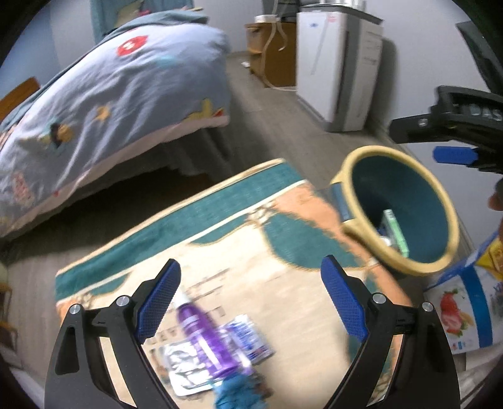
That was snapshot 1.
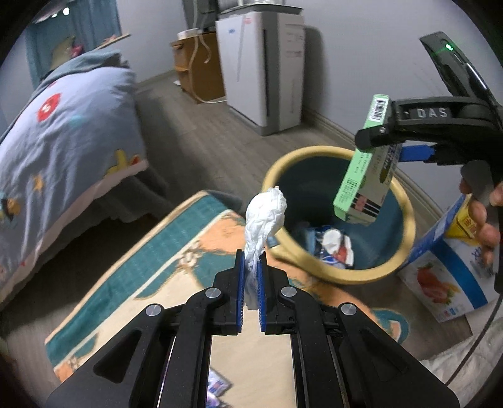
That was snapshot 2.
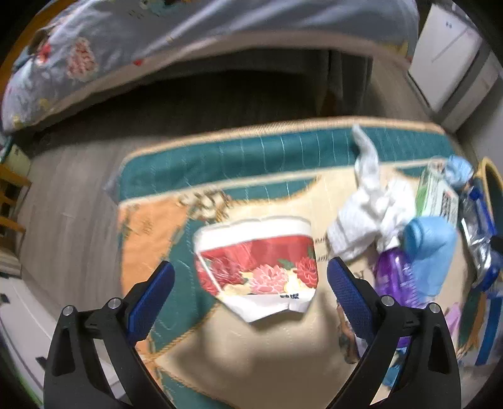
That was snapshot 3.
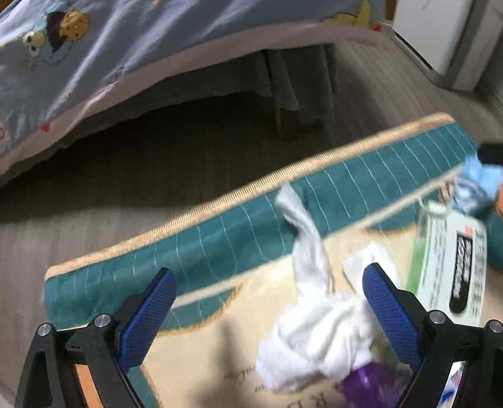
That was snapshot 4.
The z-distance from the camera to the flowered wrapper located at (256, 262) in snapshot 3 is 13.5 cm.
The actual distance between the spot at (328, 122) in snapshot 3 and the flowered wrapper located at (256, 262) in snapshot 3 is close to 17.2 cm.
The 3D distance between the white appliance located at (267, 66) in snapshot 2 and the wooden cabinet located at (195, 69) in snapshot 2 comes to 65.1 cm.
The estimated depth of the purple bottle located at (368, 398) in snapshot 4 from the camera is 9.3 cm.
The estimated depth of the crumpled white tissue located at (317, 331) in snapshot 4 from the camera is 11.0 cm.
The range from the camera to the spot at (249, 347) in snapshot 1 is 16.6 cm.
